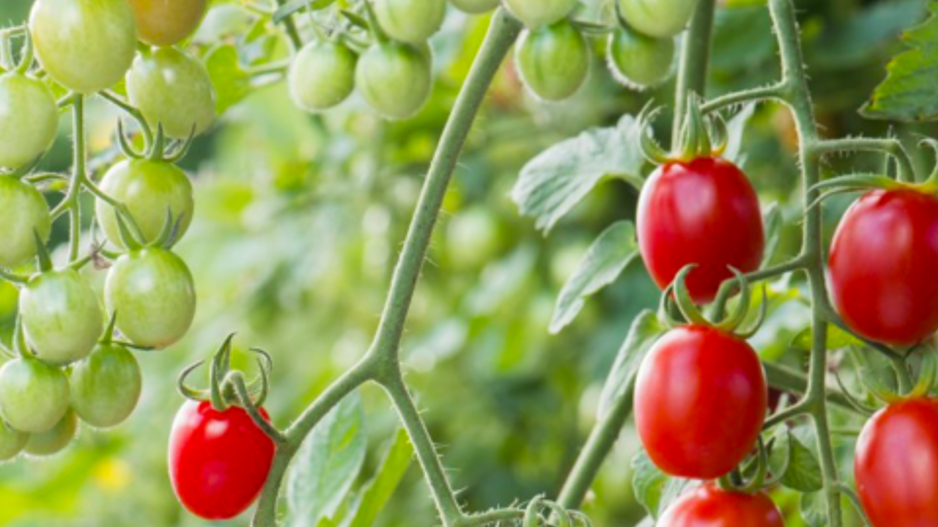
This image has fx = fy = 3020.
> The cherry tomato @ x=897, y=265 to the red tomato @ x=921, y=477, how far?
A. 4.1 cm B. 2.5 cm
A
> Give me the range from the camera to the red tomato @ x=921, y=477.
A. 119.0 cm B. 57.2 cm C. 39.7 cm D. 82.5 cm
B
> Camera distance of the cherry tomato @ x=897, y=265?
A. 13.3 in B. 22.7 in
B
